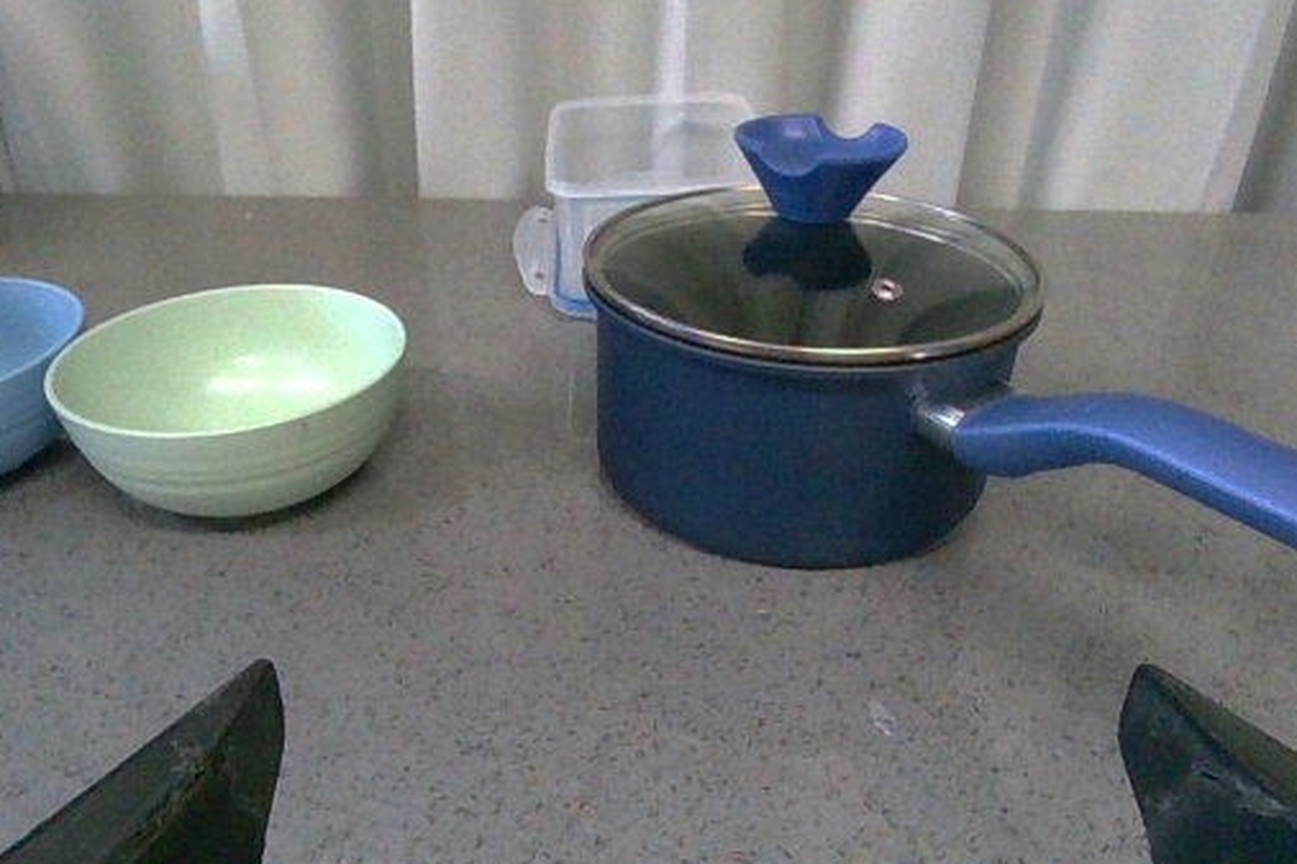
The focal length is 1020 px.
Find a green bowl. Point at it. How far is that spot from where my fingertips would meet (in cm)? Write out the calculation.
Where the fingertips would meet: at (678, 690), depth: about 10.0 cm
Green bowl: at (234, 398), depth: about 44.8 cm
Forward = object depth - fingertip depth = 44.8 - 10.0 = 34.8 cm
Right of the fingertips: about -16.8 cm
Down from the fingertips: about -5.0 cm
Distance = sqrt(forward^2 + right^2 + down^2) = sqrt(34.8^2 + (-16.8)^2 + (-5.0)^2) = 39.0 cm
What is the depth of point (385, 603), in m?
0.349
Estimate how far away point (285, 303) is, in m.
0.447
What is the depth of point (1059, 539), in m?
0.382
